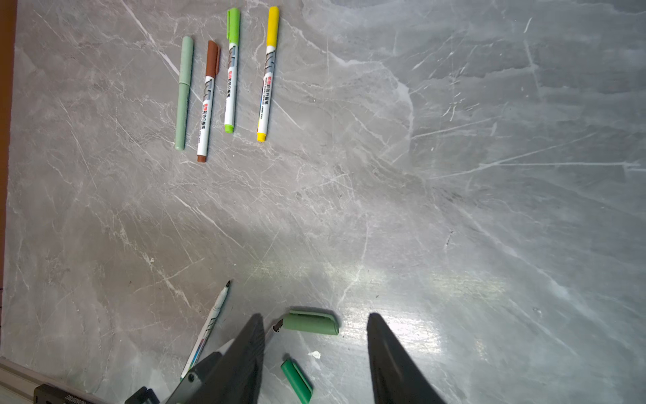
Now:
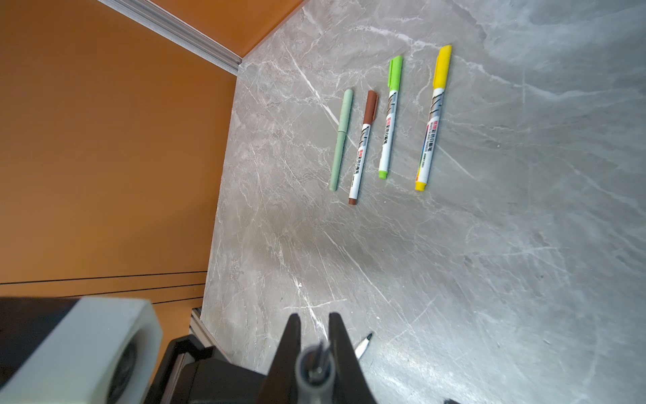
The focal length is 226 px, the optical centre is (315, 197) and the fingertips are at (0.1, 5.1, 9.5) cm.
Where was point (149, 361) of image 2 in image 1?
out of view
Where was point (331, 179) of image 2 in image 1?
[176, 137]
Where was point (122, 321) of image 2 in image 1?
out of view
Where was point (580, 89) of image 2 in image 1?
[356, 59]
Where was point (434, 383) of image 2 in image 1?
[281, 300]
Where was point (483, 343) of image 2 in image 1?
[310, 255]
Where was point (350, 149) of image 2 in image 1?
[195, 104]
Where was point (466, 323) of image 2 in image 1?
[300, 244]
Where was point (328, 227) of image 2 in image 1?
[178, 190]
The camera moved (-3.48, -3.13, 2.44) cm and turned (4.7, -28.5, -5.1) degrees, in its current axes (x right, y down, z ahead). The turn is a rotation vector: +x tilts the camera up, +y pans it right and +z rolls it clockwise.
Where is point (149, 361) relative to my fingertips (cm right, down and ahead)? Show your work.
In image 1: out of view, so can't triangulate
Depth by eye ≈ 9.1 cm
Right of the camera ≈ -6.7 cm
Down from the camera ≈ 6.2 cm
From the fingertips = (right, down, depth) − fingertips = (-6.7, 6.2, 9.1) − (0.1, 5.1, 9.5) = (-6.8, 1.1, -0.4) cm
Between the fingers? no
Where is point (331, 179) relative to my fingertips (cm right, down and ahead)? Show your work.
In image 1: (176, 137)
Lens distortion: small
Without the rotation = (176, 137) rotated by (-4.7, 28.5, 5.1) degrees = (308, 158)
Shift in x = 308 − 331 = -23 px
Pixels from centre = 308 − 315 = -7 px
Depth = (focal length × move right − pixels from centre × move ahead) / shift = (226 × (-3.48) − (-7) × 2.44) / (-23) = (-786.48 − (-17.08)) / (-23) = -769.4 / (-23) = 33.5 cm
Right of the camera ≈ 2.3 cm
Down from the camera ≈ -2.5 cm
From the fingertips = (right, down, depth) − fingertips = (2.3, -2.5, 33.5) − (0.1, 5.1, 9.5) = (2.2, -7.6, 24.0) cm
Between the fingers? no
